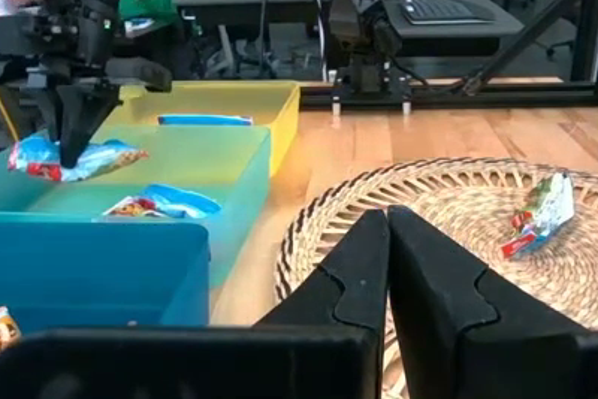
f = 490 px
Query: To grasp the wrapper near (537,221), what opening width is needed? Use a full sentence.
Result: The physical width of the wrapper near (537,221) comes out to 0.032 m.
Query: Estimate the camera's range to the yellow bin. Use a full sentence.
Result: The distance from the camera to the yellow bin comes out to 0.703 m.
